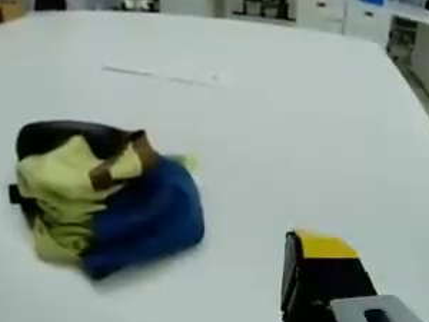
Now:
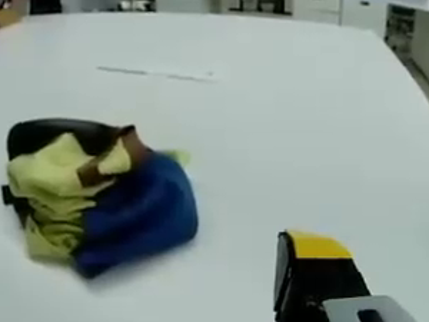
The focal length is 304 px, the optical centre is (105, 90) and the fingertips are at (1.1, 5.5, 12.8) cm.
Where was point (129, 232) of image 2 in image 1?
[137, 235]
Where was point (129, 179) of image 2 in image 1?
[138, 183]
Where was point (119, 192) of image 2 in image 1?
[128, 196]
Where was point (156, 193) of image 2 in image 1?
[164, 198]
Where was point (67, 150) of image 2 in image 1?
[78, 153]
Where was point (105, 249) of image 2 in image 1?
[113, 252]
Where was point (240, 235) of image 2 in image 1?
[245, 240]
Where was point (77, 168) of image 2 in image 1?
[89, 171]
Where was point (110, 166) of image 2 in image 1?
[121, 171]
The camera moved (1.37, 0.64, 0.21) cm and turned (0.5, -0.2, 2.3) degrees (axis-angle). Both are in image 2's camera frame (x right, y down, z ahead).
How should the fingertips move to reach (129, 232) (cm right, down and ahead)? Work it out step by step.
Match in image 1: (137, 235)
Lens distortion: too large to triangulate
Estimated depth ~ 23.4 cm
Right of the camera ~ 2.0 cm
Down from the camera ~ 11.9 cm
From the fingertips = (right, down, depth) - fingertips = (2.0, 11.9, 23.4) - (1.1, 5.5, 12.8) = (0.9, 6.4, 10.6) cm
Between the fingers? no
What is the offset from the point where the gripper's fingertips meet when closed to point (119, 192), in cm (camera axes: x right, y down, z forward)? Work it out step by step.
Match in image 1: (128, 196)
Lens distortion: too large to triangulate
Estimated depth ~ 26.5 cm
Right of the camera ~ 1.3 cm
Down from the camera ~ 9.3 cm
From the fingertips = (right, down, depth) - fingertips = (1.3, 9.3, 26.5) - (1.1, 5.5, 12.8) = (0.2, 3.8, 13.7) cm
Between the fingers? no
